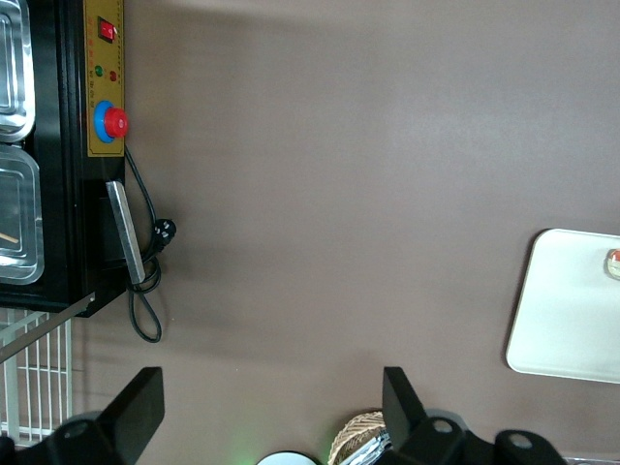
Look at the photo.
(1) Compare the depth of the point at column 145, row 419 and the tray at column 572, row 310; which is closer to the camera?
Solution: point at column 145, row 419
(2) Estimate the camera's range to the point at column 392, row 407. Use meters. Number only.
Solution: 0.120
(3) Compute the depth of the brown table at column 339, row 194 in camera coordinates. Use meters. Number only.
Solution: 0.600
(4) Let me know whether the point at column 165, row 206 is farther from the camera than 0.3 m. Answer yes or no.
Solution: Yes.
